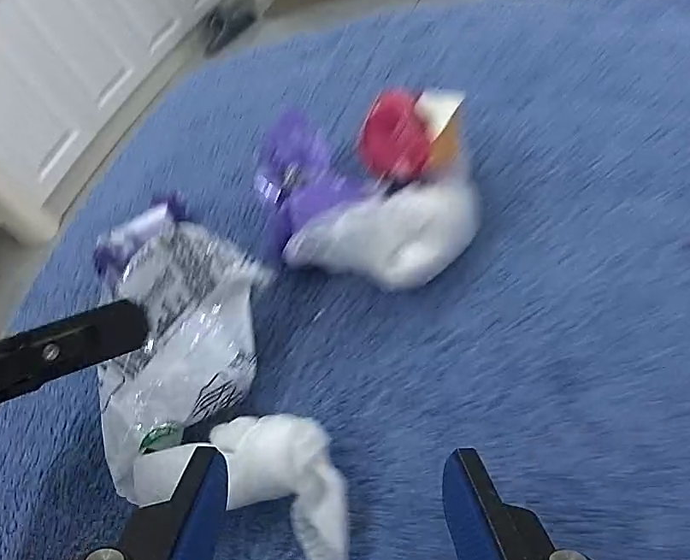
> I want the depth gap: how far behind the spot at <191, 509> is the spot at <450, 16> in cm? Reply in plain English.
Along the depth axis, the spot at <450, 16> lies beyond the spot at <191, 509> by 24.6 centimeters.
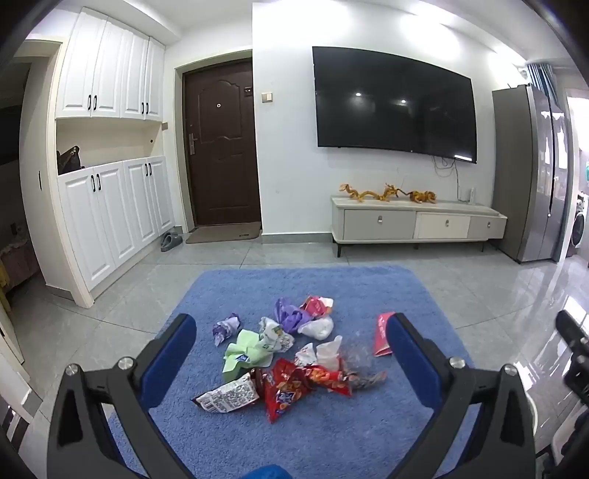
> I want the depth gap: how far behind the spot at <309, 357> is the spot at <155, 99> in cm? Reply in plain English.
Along the depth axis, the spot at <155, 99> lies beyond the spot at <309, 357> by 138.2 centimeters.
